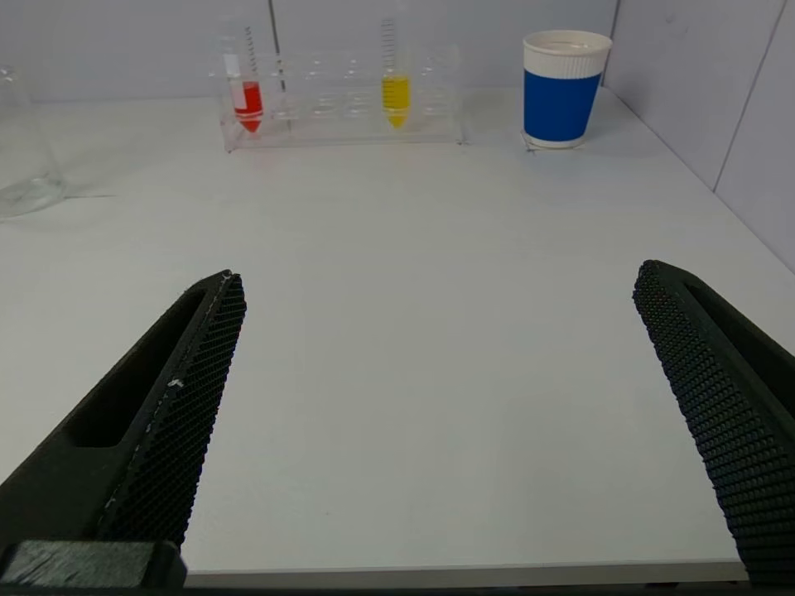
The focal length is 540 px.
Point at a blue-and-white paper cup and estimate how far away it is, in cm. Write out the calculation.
Pixel: (565, 55)
Endpoints: (524, 89), (596, 89)
Size in pixels = 596 - 524 = 72 px
Real size ~ 6.3 cm
Depth = focal length * real size / size in pixels = 540 * 6.3 / 72 = 47.2 cm
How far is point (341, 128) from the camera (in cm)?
54.7
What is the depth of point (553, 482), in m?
0.241
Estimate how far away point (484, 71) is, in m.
0.660
